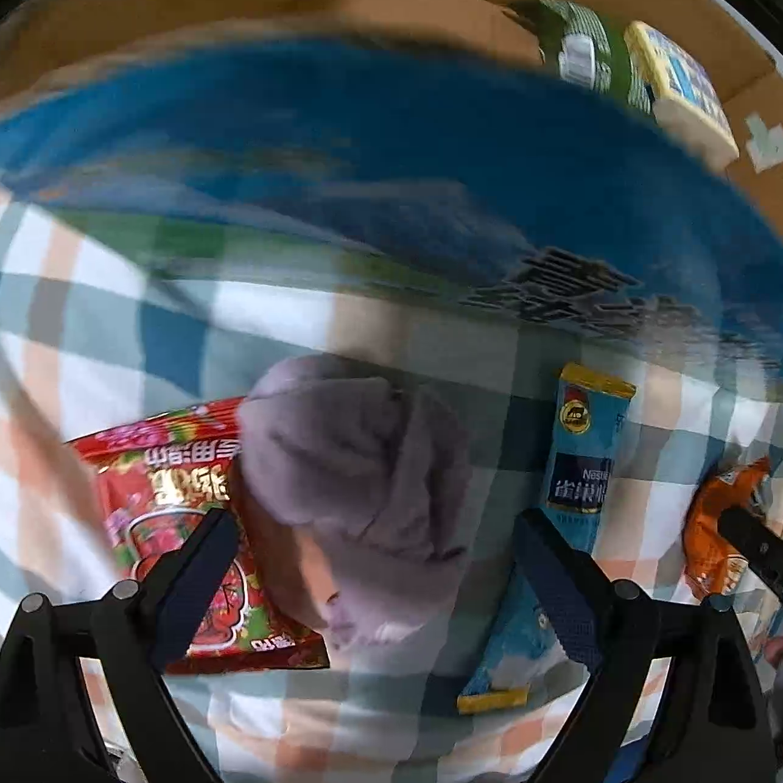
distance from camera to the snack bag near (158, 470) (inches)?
4.4
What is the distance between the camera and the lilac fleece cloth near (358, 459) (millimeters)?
113
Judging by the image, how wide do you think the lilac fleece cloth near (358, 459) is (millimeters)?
63
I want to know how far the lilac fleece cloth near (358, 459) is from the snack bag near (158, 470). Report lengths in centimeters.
7.0
